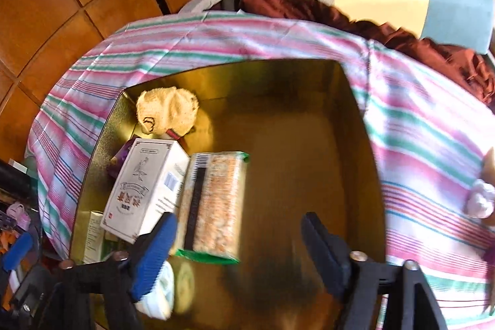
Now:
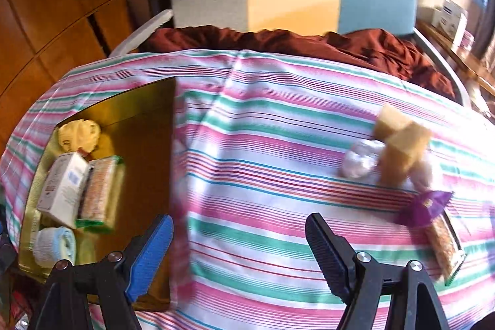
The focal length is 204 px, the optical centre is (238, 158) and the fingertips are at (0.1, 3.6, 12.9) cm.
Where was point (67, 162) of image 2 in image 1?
[160, 157]
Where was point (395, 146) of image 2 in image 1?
out of view
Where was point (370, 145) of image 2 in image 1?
[491, 191]
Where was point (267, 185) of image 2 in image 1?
[424, 218]
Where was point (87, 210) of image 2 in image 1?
[205, 239]
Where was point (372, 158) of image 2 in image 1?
[491, 204]
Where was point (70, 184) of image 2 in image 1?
[167, 193]
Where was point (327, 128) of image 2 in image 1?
[456, 159]
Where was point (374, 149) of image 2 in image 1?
[493, 196]
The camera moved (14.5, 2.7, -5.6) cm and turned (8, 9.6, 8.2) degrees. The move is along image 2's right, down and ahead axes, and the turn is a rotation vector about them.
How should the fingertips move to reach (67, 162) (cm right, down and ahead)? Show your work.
In image 1: (160, 157)
Lens distortion: too large to triangulate
Estimated depth: about 20.7 cm
Right of the camera: about -23.6 cm
Down from the camera: about 0.5 cm
Offset = (right, down, depth) - fingertips = (-23.6, 0.5, 20.7) - (0.1, 3.6, 12.9) = (-23.7, -3.1, 7.8) cm
Between the fingers? no
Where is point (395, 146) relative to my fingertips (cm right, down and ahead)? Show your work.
In image 1: out of view, so can't triangulate
Estimated depth: about 16.4 cm
Right of the camera: about 16.1 cm
Down from the camera: about -1.2 cm
Offset = (right, down, depth) - fingertips = (16.1, -1.2, 16.4) - (0.1, 3.6, 12.9) = (16.0, -4.8, 3.5) cm
Between the fingers? no
